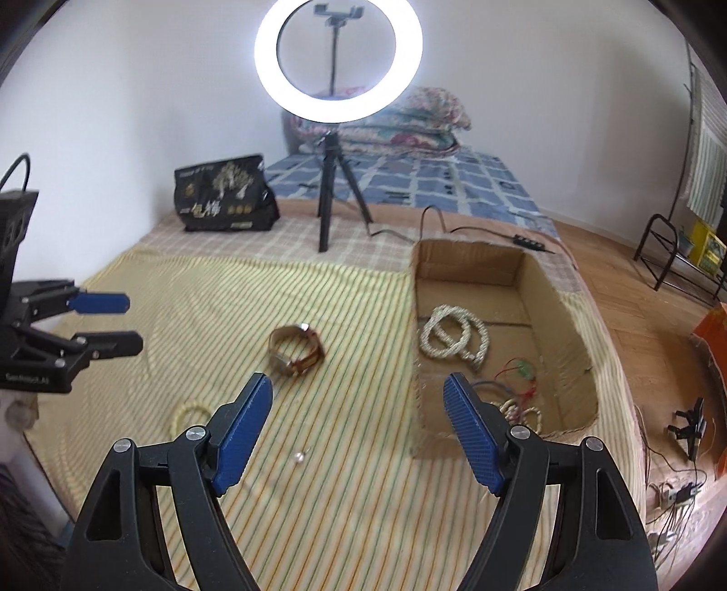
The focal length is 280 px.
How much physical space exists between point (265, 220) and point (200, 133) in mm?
464

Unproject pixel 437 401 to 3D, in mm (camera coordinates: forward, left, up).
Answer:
(241, -74, -92)

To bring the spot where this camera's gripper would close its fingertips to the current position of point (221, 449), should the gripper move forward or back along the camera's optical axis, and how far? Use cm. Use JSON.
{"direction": "back", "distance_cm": 6.5}

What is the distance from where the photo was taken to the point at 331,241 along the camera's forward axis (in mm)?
477

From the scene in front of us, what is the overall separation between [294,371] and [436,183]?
73.7 centimetres

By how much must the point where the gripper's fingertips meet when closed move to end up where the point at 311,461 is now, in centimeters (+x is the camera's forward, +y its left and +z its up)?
(7.7, 4.0, -9.7)

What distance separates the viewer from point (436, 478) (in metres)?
0.192

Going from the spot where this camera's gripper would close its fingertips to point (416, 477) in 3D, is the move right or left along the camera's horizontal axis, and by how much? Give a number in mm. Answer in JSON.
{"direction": "right", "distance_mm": 47}

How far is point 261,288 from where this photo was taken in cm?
37.6

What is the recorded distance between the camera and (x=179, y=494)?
1.74 inches

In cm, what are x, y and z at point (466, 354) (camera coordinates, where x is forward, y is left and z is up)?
(27.2, -11.2, -5.4)

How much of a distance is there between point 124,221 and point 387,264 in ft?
2.021

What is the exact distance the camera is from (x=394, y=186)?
0.754 metres

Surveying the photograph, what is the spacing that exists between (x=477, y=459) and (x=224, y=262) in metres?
0.458

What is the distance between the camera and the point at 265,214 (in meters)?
0.497

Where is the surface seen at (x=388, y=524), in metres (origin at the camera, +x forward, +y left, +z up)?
(0.166, -0.024, -0.173)

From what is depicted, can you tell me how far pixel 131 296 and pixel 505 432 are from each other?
0.528 metres

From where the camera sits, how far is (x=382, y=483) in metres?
0.192

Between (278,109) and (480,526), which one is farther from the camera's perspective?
(278,109)

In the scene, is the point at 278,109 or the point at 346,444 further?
the point at 278,109

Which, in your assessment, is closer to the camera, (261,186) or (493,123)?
(261,186)

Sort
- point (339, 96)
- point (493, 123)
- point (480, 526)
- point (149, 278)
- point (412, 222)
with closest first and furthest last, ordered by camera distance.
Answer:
1. point (480, 526)
2. point (339, 96)
3. point (149, 278)
4. point (412, 222)
5. point (493, 123)

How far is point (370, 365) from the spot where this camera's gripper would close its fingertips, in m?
0.154

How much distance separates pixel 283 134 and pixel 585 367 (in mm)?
1301

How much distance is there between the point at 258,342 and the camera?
305 mm

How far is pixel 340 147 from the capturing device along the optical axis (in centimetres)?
41.0

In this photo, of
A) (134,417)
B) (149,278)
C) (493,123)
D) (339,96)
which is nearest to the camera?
(134,417)
